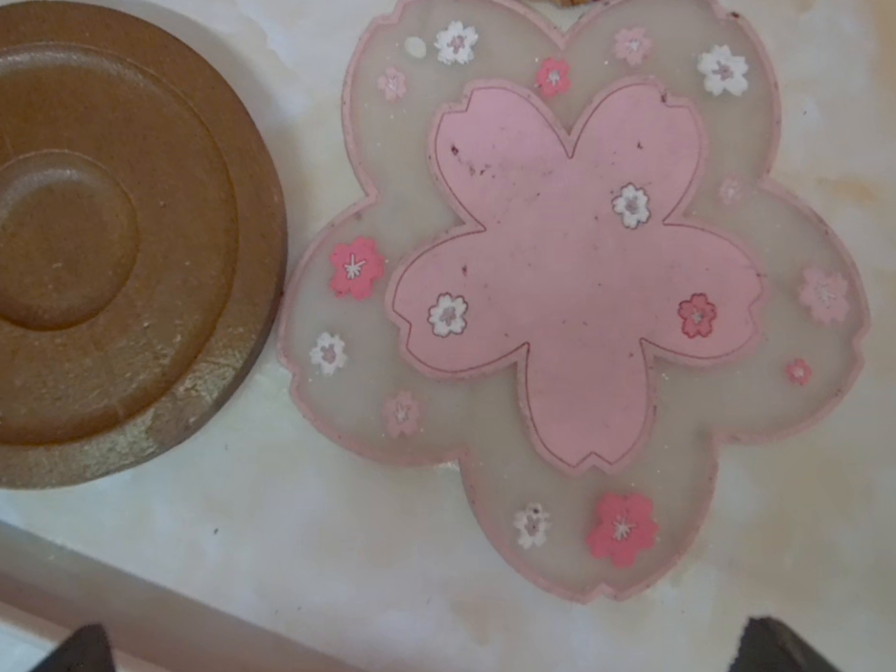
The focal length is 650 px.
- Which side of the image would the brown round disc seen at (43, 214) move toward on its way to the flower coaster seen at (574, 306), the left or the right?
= right
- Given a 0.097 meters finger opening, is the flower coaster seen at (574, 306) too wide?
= Yes.
